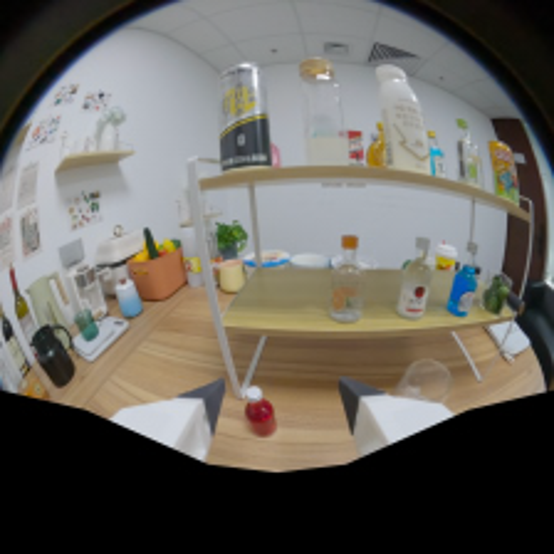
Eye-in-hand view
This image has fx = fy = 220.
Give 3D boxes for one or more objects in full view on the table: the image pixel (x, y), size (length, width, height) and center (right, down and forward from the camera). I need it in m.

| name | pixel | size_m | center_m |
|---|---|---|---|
| red bottle | [260, 416] | [0.037, 0.024, 0.098] | [-0.021, 0.181, 0.236] |

